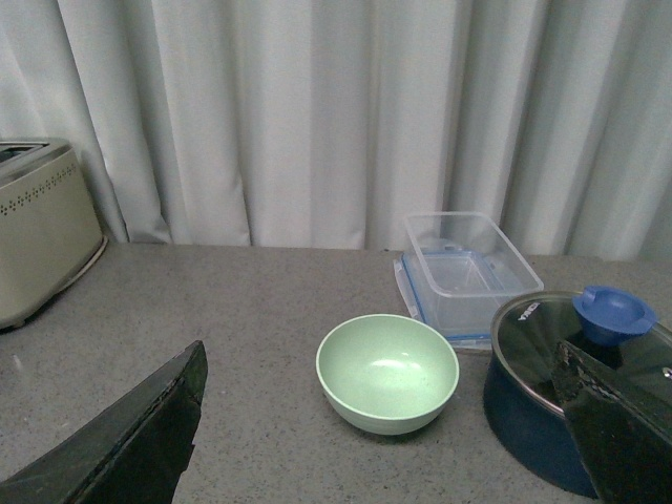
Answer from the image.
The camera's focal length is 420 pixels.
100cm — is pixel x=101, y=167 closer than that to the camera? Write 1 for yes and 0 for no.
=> 1
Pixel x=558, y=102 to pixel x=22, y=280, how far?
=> 73.8cm
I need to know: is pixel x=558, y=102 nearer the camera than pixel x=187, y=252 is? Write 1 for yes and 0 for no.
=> 1
